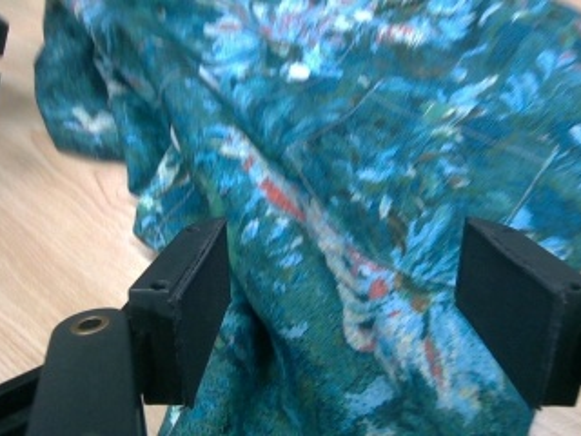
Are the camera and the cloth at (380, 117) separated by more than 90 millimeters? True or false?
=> true
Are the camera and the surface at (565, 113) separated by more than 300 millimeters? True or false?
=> false
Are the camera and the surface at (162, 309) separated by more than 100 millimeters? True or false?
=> false
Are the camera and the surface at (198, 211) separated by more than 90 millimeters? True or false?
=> true
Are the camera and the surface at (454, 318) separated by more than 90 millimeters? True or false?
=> true
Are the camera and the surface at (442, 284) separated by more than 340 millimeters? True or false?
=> false
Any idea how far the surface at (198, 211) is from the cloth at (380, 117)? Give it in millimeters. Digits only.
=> 112
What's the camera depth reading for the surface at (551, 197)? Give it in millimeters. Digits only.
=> 170
